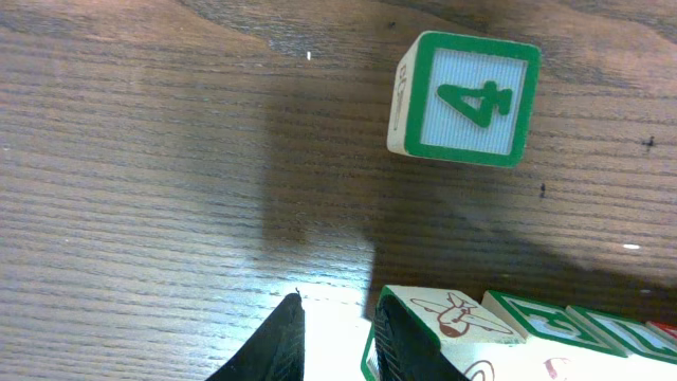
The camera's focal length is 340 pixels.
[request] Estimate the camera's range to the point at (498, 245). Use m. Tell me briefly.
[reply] I'd estimate 0.118 meters.
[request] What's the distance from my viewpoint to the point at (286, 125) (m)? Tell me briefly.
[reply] The point at (286, 125) sits about 0.112 meters away.
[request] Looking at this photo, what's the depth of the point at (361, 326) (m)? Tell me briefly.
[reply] Depth: 0.122 meters.
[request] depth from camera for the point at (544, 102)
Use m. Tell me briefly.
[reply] Roughly 0.111 meters from the viewpoint.
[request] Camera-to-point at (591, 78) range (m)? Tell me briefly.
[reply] About 0.110 meters from the camera.
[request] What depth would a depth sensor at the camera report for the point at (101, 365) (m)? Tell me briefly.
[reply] Around 0.123 meters.
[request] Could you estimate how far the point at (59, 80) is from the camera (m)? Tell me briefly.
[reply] 0.109 meters from the camera.
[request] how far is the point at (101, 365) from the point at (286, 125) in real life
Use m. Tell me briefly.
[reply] 0.110 meters
